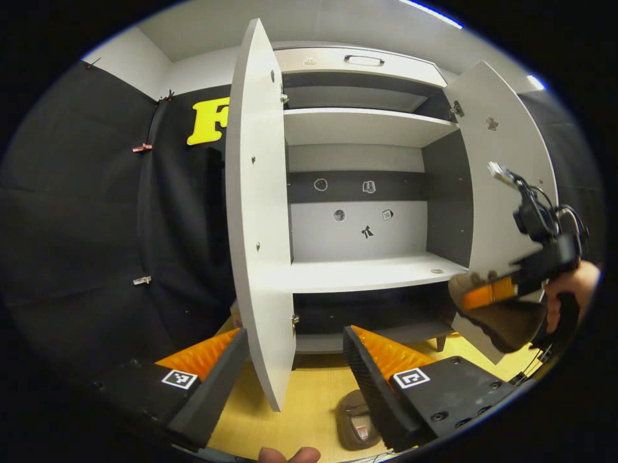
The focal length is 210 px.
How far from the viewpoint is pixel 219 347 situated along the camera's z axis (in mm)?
107

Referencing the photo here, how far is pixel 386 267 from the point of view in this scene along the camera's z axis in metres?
0.523

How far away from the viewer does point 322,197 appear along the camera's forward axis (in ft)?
2.157

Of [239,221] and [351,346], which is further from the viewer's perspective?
[239,221]

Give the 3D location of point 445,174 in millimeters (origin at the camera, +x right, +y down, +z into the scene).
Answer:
(421, -198, 511)

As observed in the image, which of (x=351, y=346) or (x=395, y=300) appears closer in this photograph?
(x=351, y=346)

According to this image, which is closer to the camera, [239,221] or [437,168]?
[239,221]

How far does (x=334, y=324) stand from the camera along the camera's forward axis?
1.763ft

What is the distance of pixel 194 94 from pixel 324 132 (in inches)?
35.76

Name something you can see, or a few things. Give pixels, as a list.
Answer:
- drawer [364, 60]
- slipper [502, 321]

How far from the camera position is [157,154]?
2.414 feet

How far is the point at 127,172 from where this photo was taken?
0.608 metres

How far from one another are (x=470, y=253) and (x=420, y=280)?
0.566 ft

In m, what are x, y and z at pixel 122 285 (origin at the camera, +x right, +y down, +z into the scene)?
(-0.762, 0.254, 0.557)

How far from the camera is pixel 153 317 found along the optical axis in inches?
27.24

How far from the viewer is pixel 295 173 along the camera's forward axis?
64.7 centimetres

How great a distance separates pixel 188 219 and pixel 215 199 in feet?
0.550

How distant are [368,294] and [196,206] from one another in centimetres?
83.4
